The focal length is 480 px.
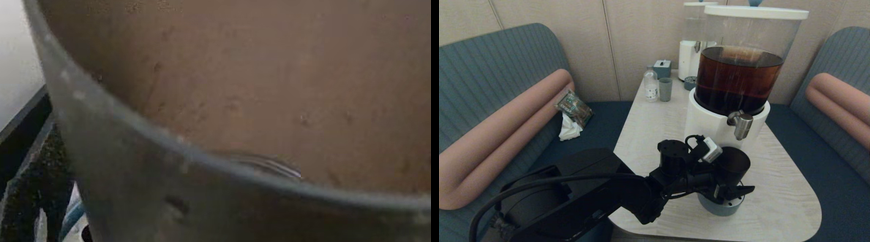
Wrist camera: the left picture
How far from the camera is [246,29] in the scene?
16.2 cm

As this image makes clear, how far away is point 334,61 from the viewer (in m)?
0.161

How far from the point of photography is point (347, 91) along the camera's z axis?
0.534 feet

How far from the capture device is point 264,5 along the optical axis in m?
0.156

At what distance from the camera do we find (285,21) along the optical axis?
15.9 cm

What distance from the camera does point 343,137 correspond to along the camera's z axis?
170 mm

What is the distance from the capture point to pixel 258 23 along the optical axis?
0.528 feet
